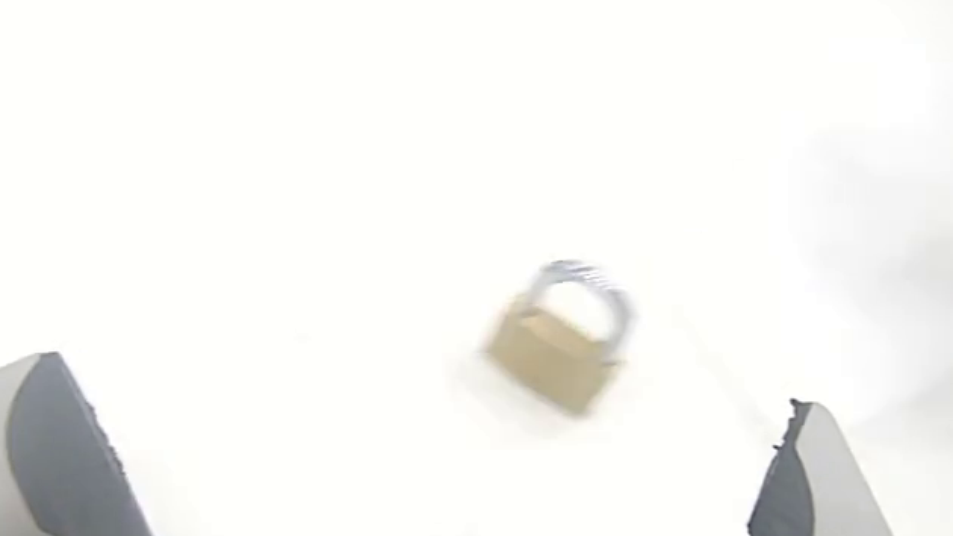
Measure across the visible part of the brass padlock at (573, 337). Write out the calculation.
True size ≈ 4.2 cm
Endpoints: (514, 297), (617, 366)
Apparent size = √((617 − 514)² + (366 − 297)²) = 124 px
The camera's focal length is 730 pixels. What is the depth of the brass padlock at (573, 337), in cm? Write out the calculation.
Depth = focal length × true size ÷ apparent size = 730 × 4.2 ÷ 124 = 24.7 cm
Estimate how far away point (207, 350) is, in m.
0.250
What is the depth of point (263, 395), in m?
0.246
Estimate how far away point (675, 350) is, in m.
0.291
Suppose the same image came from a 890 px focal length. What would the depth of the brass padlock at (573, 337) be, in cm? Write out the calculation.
Depth = focal length × true size ÷ apparent size = 890 × 4.2 ÷ 124 = 30.1 cm
